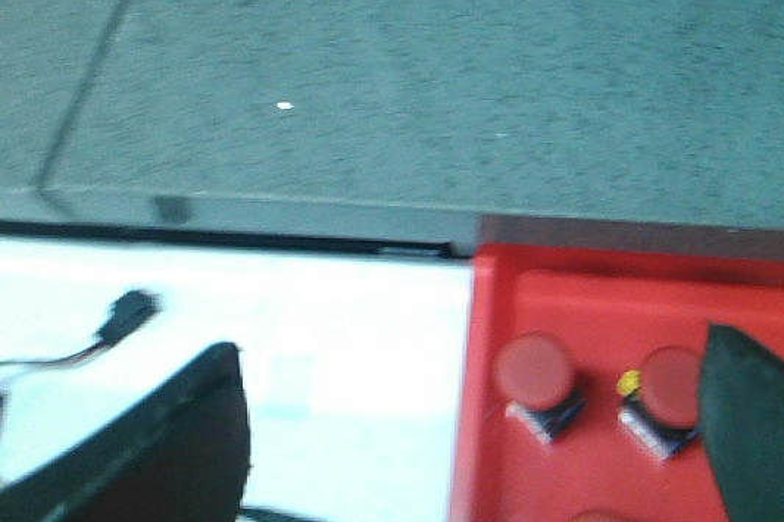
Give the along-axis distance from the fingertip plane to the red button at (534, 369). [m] The red button at (534, 369): 0.199 m.
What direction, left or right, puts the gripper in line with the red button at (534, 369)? Right, that's it.
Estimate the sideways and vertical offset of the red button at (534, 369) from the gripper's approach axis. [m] Go 0.029 m right and 0.132 m down.
